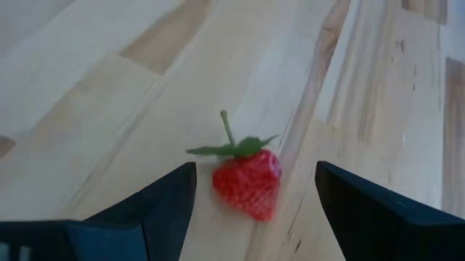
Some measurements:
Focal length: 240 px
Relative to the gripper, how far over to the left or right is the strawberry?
Left 0.6 cm.
